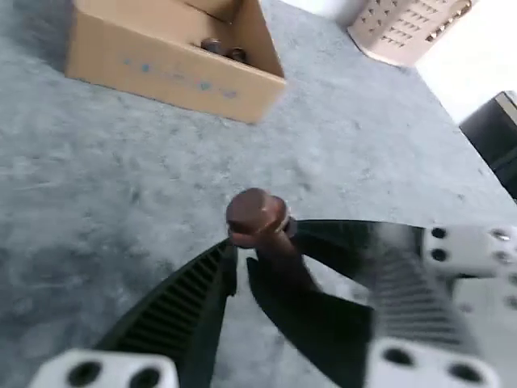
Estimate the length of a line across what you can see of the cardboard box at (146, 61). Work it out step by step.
Physical size ≈ 15.9 cm
Edges: (68, 61), (279, 61)
Size in the image = 279 - 68 = 211 px
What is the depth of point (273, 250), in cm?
11.5
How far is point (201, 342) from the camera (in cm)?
9.0
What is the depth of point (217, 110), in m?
0.295
